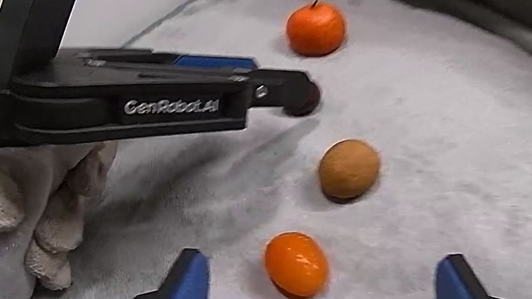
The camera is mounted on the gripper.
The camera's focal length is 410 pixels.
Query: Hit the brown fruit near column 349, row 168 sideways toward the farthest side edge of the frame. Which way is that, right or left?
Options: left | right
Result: left
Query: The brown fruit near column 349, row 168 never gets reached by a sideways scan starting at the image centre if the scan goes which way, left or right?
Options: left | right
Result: left
